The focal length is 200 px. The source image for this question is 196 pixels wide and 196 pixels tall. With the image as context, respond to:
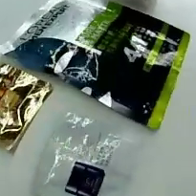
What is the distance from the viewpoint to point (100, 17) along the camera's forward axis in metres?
0.198

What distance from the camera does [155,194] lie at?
124mm

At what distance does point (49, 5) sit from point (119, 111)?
15.0 cm

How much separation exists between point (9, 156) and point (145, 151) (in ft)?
0.325

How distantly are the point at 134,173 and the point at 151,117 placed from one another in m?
0.045

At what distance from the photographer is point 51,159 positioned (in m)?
0.133

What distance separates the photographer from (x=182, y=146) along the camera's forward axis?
14.1 cm

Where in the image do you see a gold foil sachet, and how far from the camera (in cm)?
(4,98), 15.4 cm

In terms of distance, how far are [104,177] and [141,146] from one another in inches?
1.36

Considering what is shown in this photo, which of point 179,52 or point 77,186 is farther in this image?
point 179,52

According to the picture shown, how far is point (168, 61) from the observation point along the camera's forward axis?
0.582ft

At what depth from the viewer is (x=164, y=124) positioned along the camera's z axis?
14.9cm

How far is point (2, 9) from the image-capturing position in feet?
0.700

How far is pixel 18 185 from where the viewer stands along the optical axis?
0.123 m

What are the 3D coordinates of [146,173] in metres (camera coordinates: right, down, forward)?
(0.034, 0.052, 0.131)

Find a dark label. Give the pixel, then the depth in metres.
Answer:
[82,169], 0.131 metres

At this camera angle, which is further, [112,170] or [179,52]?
[179,52]

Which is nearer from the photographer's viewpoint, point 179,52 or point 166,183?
point 166,183

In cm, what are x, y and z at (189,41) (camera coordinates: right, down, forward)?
(9.6, -6.2, 19.4)

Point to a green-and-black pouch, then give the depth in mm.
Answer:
(103, 59), 172 mm
